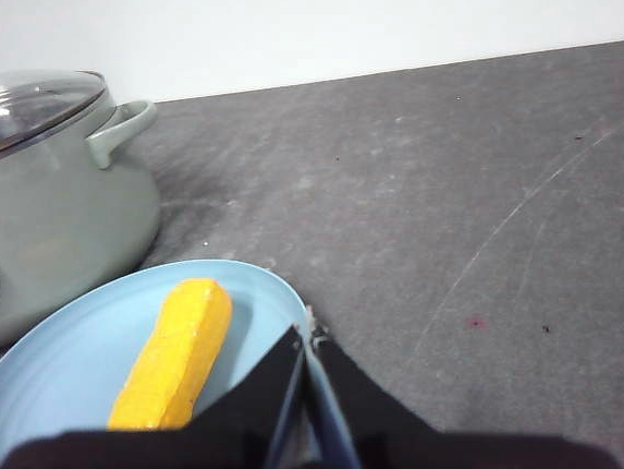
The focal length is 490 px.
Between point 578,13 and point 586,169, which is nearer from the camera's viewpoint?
point 586,169

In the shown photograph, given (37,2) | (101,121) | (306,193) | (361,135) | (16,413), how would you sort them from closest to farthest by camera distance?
(16,413) < (101,121) < (306,193) < (361,135) < (37,2)

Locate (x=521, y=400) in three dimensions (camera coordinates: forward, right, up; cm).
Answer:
(24.2, 10.2, -8.1)

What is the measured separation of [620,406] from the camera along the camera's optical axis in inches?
9.06

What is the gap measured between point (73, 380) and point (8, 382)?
0.036 m

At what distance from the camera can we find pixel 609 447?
0.215 metres

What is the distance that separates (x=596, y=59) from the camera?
2.009 feet

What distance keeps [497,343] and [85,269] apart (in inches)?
10.77

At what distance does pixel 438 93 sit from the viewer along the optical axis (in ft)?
2.048

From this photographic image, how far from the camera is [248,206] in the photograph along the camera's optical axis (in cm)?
46.8

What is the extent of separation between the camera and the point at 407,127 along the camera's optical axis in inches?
21.85

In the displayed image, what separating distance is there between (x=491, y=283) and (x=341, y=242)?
0.390ft

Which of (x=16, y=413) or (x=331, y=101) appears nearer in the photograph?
(x=16, y=413)

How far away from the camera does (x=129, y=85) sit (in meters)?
0.841

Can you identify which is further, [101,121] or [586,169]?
[586,169]

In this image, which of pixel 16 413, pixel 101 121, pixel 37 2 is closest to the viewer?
pixel 16 413

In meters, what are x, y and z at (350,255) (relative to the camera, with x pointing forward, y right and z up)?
(0.370, 0.029, -0.016)

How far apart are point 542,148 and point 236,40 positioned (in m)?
0.501

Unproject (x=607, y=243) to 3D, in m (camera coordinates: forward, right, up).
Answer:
(0.326, 0.193, -0.006)

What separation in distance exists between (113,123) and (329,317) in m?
0.211

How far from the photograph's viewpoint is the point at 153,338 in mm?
275

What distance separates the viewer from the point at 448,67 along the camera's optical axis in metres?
0.706

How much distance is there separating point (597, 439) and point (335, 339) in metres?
0.141
